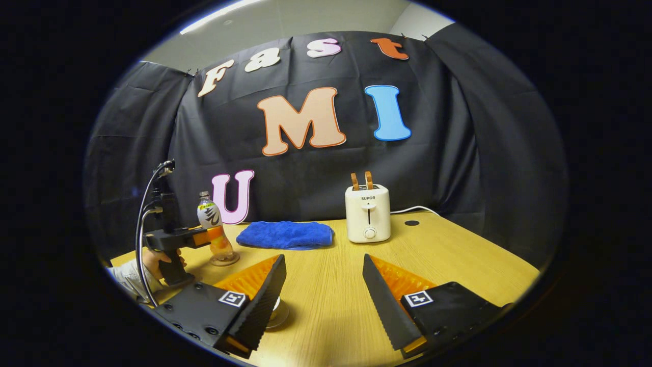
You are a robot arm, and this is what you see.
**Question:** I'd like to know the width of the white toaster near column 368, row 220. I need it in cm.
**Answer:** 12.3

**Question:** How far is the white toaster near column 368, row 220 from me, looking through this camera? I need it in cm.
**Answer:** 42.2

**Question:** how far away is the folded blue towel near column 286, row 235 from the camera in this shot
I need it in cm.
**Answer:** 50.9

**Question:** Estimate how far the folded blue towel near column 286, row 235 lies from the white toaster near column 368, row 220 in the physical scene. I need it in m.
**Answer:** 0.275

